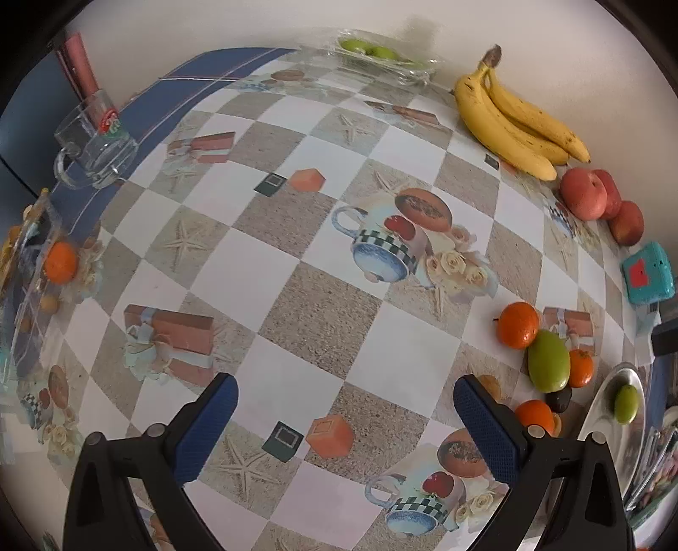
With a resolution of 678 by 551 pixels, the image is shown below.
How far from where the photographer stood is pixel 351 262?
188 mm

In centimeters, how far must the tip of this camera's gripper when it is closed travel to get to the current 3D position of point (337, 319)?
4.9

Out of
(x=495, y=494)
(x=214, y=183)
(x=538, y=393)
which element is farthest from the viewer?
(x=214, y=183)

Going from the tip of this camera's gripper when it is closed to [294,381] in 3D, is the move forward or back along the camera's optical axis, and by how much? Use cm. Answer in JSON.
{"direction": "forward", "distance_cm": 3.0}

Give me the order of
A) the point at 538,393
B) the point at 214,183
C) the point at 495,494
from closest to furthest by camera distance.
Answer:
the point at 495,494
the point at 538,393
the point at 214,183

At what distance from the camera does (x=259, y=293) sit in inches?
6.94

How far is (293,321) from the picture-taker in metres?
0.172

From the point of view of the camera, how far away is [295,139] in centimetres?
21.9

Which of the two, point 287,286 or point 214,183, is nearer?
point 287,286

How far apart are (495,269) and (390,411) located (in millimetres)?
145

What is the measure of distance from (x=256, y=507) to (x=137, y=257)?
0.738 feet

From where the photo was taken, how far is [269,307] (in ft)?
0.570

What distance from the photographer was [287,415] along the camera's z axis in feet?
0.504

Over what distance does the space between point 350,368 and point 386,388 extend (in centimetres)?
2.8

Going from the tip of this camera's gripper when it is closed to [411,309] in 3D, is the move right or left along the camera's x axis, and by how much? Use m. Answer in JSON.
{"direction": "right", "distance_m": 0.049}

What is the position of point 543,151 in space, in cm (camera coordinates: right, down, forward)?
(25.8, -18.8, 22.0)

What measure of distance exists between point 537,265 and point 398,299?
0.502 feet

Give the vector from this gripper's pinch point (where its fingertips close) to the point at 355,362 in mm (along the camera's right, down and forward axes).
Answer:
(8, 7, 37)

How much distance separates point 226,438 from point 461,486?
174 mm

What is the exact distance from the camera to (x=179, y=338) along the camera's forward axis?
0.530 ft

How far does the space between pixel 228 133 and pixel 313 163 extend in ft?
0.366

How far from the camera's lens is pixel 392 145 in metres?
0.224

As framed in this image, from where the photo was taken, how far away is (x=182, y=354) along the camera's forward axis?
158 mm

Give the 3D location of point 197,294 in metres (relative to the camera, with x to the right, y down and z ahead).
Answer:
(-0.108, -0.003, 0.172)

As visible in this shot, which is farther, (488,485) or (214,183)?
(214,183)

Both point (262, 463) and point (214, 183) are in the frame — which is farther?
point (214, 183)

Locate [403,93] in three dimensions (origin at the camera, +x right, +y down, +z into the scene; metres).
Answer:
(0.083, -0.281, 0.268)
